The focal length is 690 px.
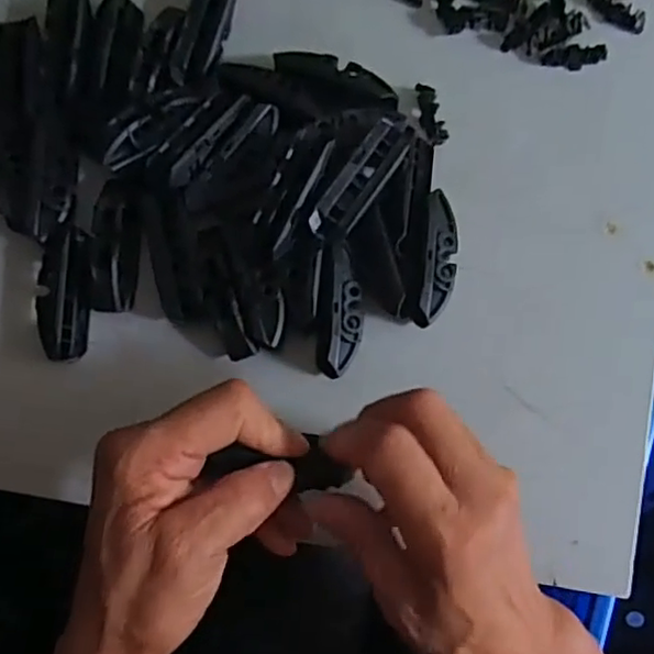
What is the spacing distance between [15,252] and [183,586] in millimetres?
244

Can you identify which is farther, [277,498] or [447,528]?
[277,498]

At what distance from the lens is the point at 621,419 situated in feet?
1.113

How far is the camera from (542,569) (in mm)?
334

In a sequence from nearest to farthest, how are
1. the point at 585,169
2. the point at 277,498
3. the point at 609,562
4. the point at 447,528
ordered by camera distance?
1. the point at 447,528
2. the point at 277,498
3. the point at 609,562
4. the point at 585,169

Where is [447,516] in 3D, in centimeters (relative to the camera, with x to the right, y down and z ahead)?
(4.3, 6.7, 23.6)

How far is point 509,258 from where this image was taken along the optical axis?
367 millimetres

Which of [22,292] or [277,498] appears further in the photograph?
[22,292]

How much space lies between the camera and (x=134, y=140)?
37.1 centimetres

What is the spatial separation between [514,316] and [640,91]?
0.486 feet

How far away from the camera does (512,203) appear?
1.230 ft

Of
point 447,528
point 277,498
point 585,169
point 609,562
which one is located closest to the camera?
point 447,528

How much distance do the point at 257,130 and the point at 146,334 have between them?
5.12 inches

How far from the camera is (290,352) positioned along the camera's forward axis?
370mm

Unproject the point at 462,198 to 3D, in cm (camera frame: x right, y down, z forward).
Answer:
(7.5, -6.9, 37.4)

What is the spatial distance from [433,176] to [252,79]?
0.111m

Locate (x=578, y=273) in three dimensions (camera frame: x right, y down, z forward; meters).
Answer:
(0.136, -0.029, 0.361)

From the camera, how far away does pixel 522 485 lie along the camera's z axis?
0.346m

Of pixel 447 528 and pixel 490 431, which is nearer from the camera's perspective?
pixel 447 528

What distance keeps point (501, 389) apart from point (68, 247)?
0.782 ft

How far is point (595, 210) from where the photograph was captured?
0.369 m

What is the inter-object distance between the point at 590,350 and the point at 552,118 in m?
0.134

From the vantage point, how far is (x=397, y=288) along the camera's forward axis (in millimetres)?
348
